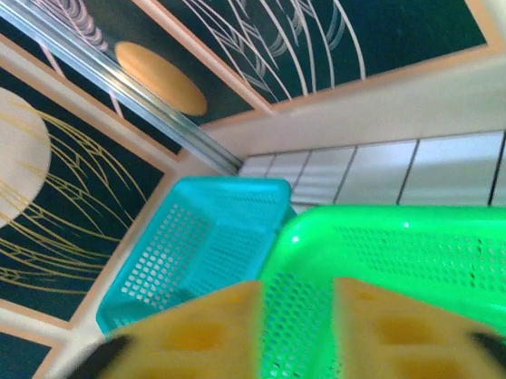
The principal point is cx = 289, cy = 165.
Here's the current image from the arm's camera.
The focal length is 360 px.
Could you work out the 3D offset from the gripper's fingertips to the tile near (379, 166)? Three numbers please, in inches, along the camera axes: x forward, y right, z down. (14.6, 4.5, -1.3)
